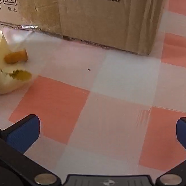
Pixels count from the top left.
I need the actual distance from the pink-and-white checked tablecloth at <116, 90> to the box at <87, 10>, not the on-screen one. I need it in centimeters.
=> 8.0 cm
I want the one farther from the camera, the box at <87, 10> or point <12, 11>.
=> Point <12, 11>
What distance is there between point <51, 61> and point <63, 6>, in centimeters?
=> 5.8 cm
Who's closer to the camera, point <58, 133> or point <157, 76>?
=> Point <58, 133>
